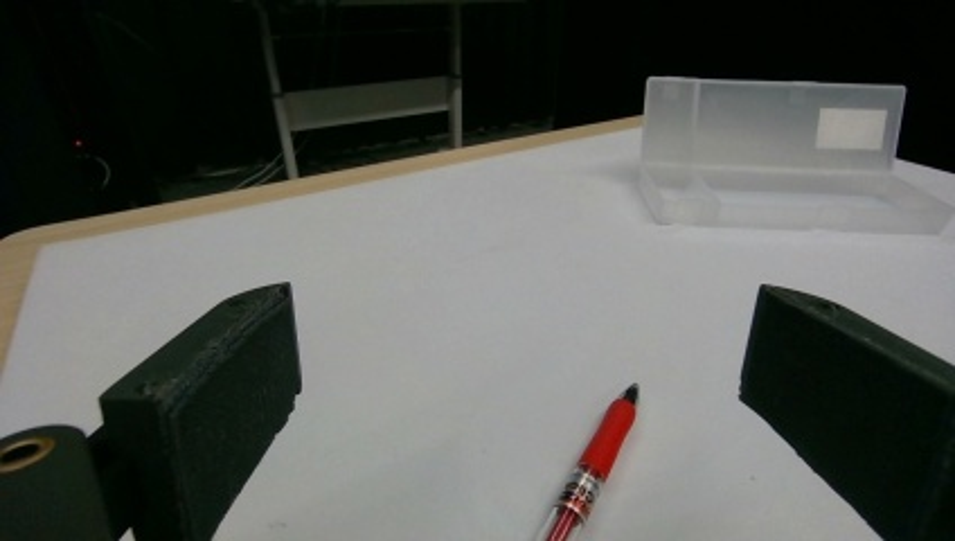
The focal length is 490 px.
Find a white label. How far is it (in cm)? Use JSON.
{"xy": [848, 127], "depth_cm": 40.5}
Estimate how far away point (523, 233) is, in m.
0.36
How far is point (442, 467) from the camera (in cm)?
19.7
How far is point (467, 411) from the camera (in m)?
0.22
